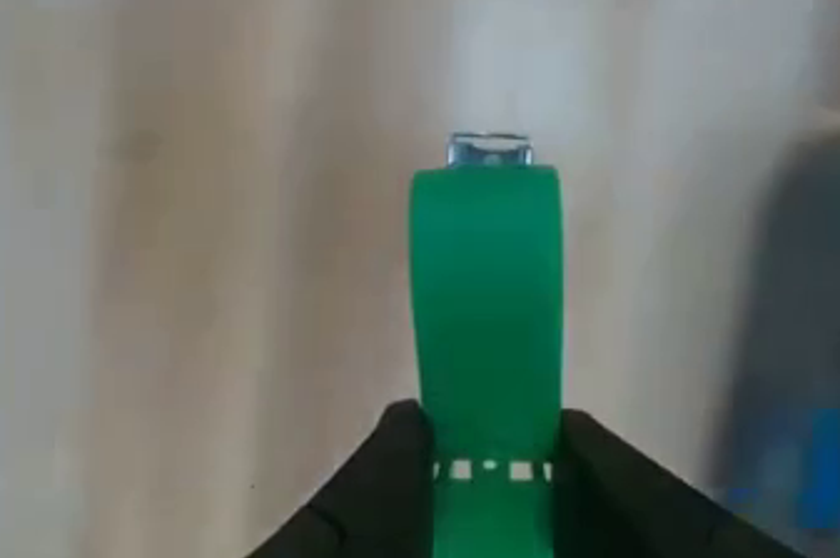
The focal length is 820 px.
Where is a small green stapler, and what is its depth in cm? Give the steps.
Position in the image: (484, 359)
Edge pixels: (429, 420), (557, 420)
Size in the image = 557 - 429 = 128 px
Actual size ≈ 1.4 cm
Depth = focal length × actual size / size in the image = 820 × 1.4 / 128 = 9.0 cm
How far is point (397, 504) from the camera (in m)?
0.08
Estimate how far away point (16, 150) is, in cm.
19.4
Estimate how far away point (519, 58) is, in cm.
20.3
